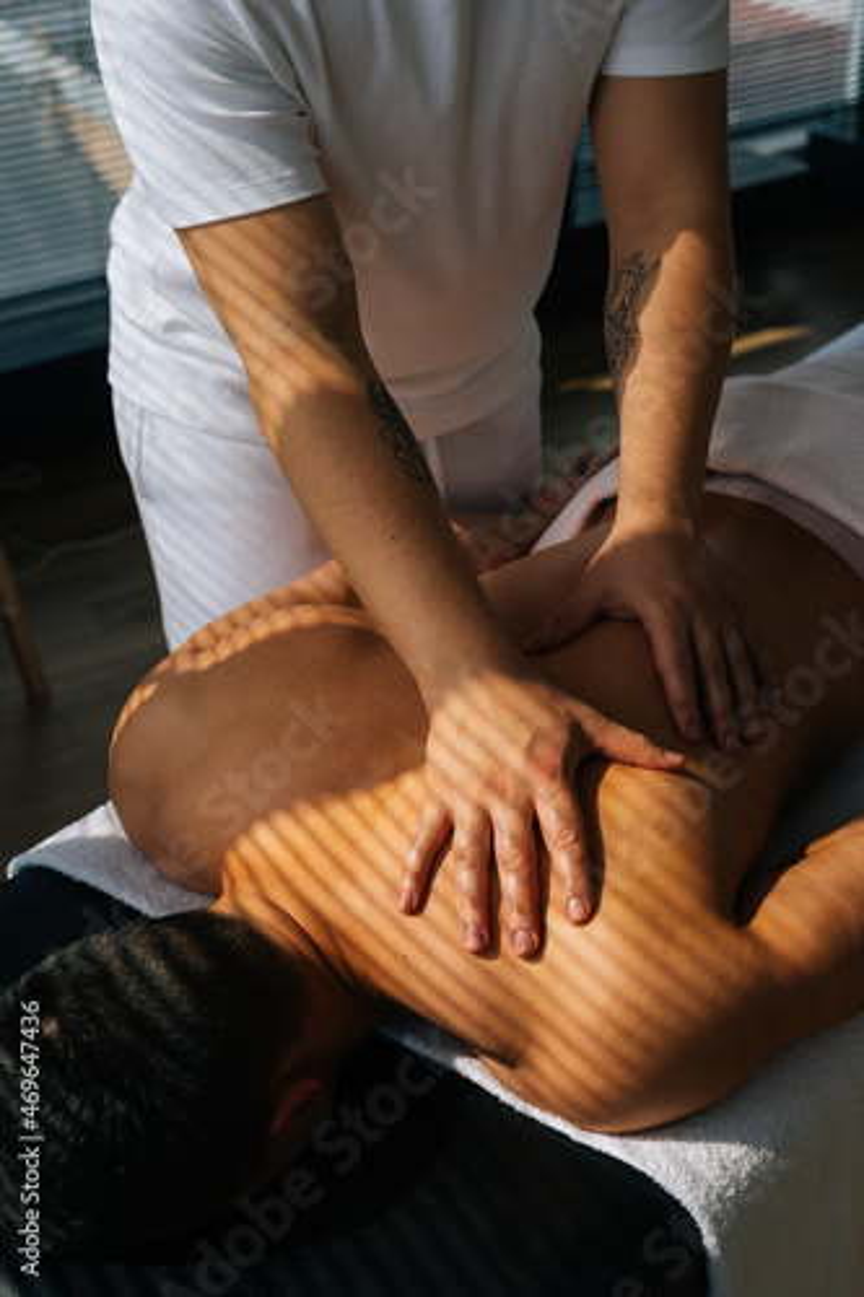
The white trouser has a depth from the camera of 2.0 meters.
